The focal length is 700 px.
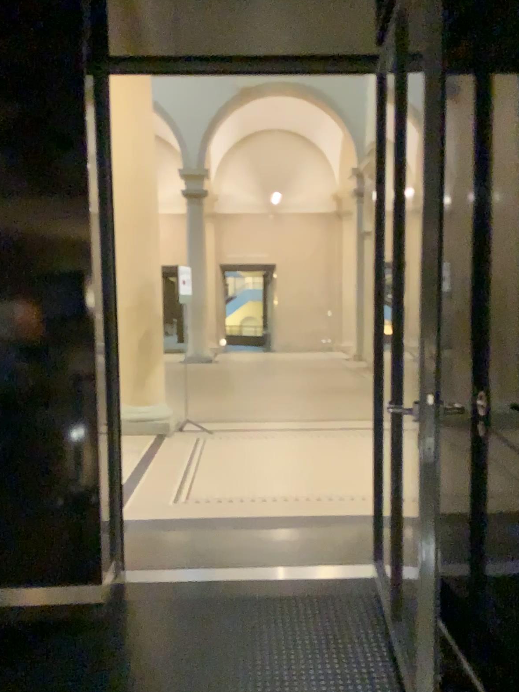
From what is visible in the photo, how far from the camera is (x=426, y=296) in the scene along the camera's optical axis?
2094 millimetres

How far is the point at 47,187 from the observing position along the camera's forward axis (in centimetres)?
314

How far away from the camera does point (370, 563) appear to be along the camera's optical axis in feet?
11.5

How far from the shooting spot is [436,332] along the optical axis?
2.14 metres

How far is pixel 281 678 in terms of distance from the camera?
8.66 feet

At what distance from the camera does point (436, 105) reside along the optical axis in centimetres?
210

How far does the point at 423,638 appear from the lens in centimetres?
217

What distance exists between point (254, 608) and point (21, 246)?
6.42 feet

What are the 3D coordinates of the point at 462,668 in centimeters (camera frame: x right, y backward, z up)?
(66, -222, -104)

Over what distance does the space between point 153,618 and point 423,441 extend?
1.67 metres

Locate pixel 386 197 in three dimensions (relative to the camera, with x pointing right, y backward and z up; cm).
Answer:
(56, -308, 65)

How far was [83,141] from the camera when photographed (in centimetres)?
313

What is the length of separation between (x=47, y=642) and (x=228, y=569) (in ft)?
3.43

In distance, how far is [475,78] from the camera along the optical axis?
2147 millimetres

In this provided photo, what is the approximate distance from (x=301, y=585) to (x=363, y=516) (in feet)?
3.88

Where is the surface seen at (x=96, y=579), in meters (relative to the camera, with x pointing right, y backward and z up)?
(-0.76, -3.27, -1.10)
